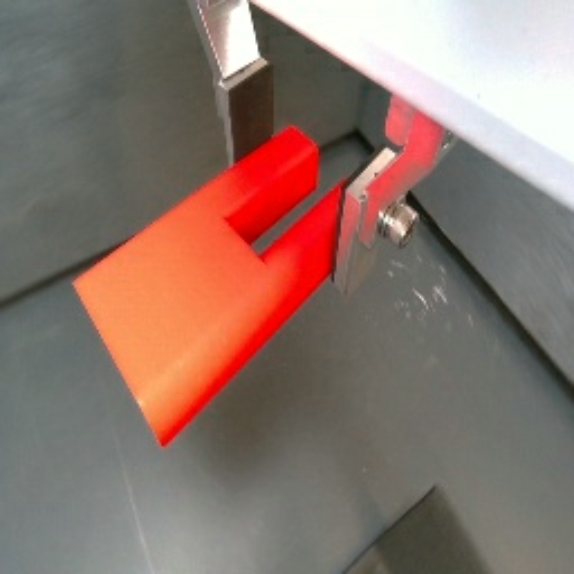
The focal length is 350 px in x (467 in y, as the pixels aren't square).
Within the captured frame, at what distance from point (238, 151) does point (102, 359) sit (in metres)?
0.146

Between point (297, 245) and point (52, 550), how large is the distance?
0.568 feet

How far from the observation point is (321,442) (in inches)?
8.04

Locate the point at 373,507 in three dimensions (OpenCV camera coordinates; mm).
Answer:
(51, 91, 190)

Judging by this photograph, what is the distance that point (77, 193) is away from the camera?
0.236 m

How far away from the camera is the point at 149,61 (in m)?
0.241

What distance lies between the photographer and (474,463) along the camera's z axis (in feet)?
0.664

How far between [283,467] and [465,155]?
21.4cm

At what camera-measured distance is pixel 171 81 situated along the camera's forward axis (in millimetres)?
249

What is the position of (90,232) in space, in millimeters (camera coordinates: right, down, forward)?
(-132, -29, 243)

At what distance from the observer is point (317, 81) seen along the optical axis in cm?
29.4

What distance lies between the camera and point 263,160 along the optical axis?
0.142m

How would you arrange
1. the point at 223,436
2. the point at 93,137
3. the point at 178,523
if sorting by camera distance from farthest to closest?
the point at 93,137 > the point at 223,436 > the point at 178,523

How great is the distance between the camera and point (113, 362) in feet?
0.724

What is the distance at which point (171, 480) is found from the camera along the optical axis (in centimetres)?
19.2

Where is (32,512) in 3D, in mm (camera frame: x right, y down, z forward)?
(-131, 89, 183)

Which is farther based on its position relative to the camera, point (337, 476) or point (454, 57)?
point (337, 476)

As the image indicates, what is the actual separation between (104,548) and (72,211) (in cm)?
15.9

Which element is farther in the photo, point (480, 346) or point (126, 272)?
point (480, 346)

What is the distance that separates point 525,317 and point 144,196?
0.271m

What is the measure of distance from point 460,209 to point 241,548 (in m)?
0.227

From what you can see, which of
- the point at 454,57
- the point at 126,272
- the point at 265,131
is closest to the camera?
the point at 454,57

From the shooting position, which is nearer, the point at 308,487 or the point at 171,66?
the point at 308,487
